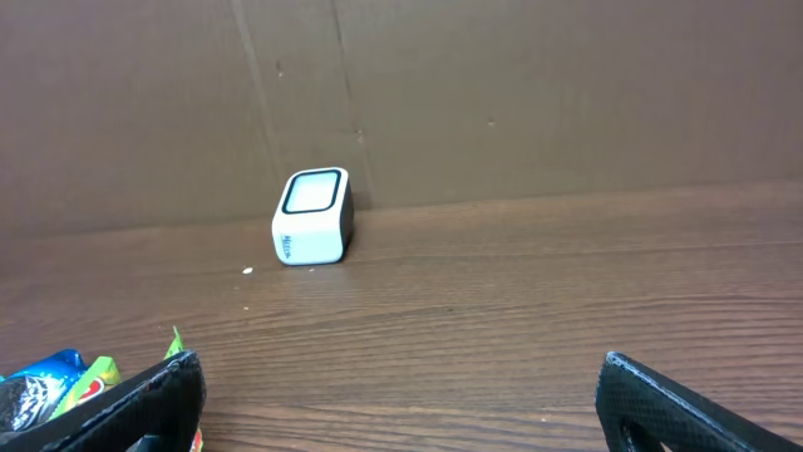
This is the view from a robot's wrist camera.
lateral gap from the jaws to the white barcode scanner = 0.11 meters left
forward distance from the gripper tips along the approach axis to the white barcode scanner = 0.39 meters
